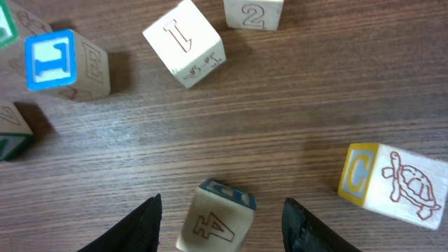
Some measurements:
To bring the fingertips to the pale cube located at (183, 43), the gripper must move 1.9 centimetres left, 6.1 centimetres up and 4.9 centimetres forward.
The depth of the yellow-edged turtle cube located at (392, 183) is 9.6 centimetres.
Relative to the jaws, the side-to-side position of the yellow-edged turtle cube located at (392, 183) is 7.3 centimetres right.
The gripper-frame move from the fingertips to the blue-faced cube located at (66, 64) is 8.3 centimetres left, 5.1 centimetres up and 5.1 centimetres forward.
